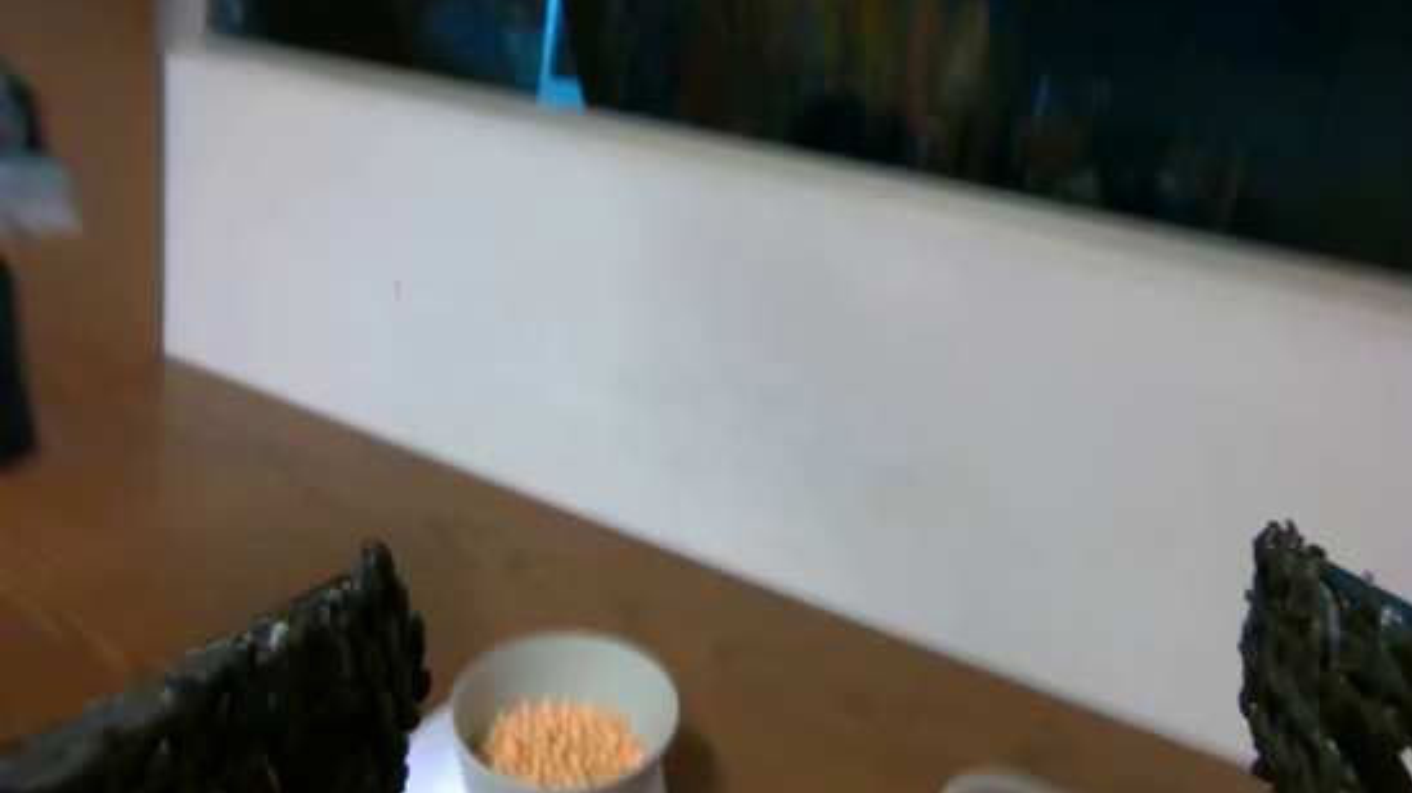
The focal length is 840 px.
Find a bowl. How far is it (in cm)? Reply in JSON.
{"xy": [593, 668], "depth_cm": 50.3}
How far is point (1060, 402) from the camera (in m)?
0.649
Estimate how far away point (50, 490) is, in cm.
72.1
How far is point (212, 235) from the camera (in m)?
0.958
